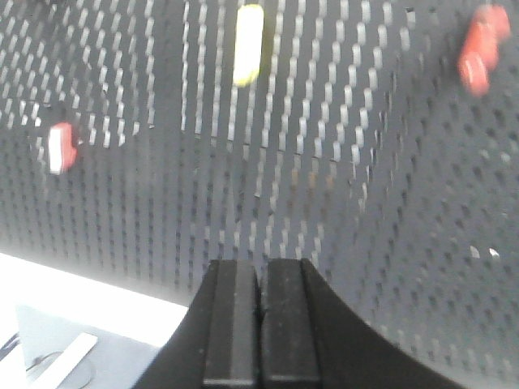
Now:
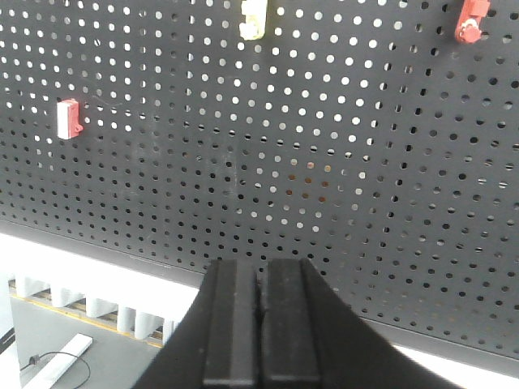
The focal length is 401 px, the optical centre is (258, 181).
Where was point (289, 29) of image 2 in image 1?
[286, 56]
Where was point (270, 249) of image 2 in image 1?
hidden
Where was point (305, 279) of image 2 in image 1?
on the gripper
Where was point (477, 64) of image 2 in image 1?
[480, 94]
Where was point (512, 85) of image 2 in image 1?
[516, 115]
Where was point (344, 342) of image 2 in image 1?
on the gripper
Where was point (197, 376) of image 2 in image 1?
on the gripper
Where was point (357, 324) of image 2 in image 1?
on the gripper
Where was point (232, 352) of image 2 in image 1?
on the gripper
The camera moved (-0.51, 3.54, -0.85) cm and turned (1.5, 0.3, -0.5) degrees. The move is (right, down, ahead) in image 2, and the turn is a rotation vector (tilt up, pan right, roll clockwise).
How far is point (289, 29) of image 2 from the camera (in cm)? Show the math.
In image 1: (286, 56)
Lens distortion: small
Corrected for the turn = (286, 56) rotated by (-1.5, -0.3, 0.5) degrees = (285, 68)
Parallax in y = 68 - 29 = 39 px
Pixels from centre = 68 - 181 = -113 px
Depth = (focal length × move down - pixels from centre × move ahead) / parallax = (401 × 3.54 - (-113) × (-0.85)) / 39 = (1419.54 - 96.05) / 39 = 1323.49 / 39 = 33.9 cm
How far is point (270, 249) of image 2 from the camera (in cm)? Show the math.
In image 1: hidden, so can't triangulate
Estimated depth ≈ 42.0 cm
